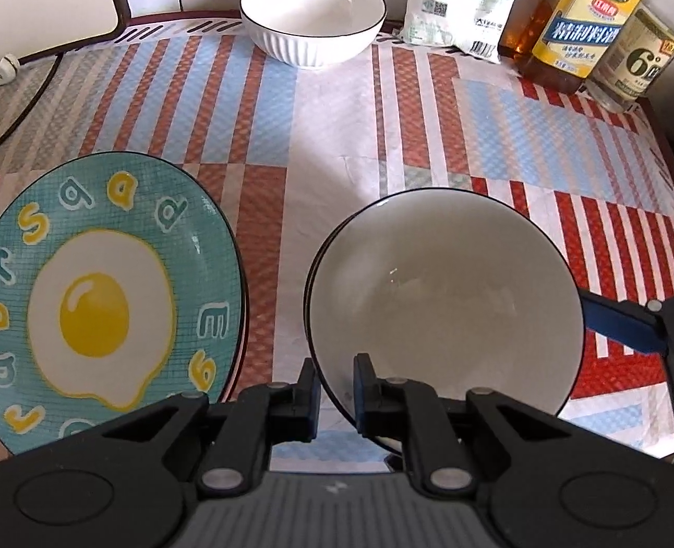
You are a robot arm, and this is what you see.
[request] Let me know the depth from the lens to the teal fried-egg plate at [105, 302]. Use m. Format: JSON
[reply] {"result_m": 0.203}
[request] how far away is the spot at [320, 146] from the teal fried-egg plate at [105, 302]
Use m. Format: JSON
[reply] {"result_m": 0.183}
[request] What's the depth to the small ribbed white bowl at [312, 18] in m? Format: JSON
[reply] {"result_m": 0.294}
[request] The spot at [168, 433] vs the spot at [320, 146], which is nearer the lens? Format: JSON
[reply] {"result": "spot at [168, 433]"}
